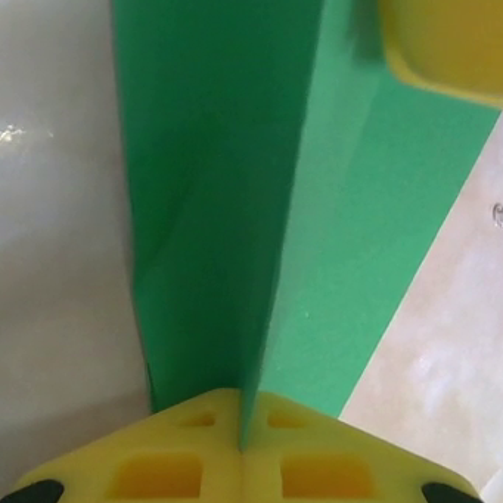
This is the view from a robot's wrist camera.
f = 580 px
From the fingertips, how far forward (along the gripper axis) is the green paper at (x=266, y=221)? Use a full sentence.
Along the gripper's pointing direction, the green paper at (x=266, y=221) lies ahead of the fingertips by 0.5 in.

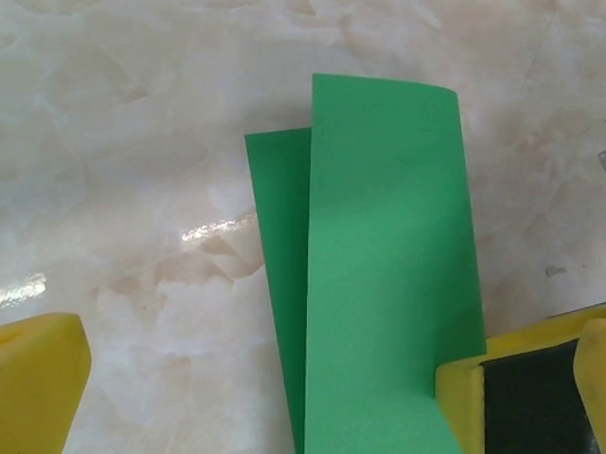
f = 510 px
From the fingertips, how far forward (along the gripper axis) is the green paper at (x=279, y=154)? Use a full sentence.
Along the gripper's pointing direction, the green paper at (x=279, y=154) lies ahead of the fingertips by 5.2 in.

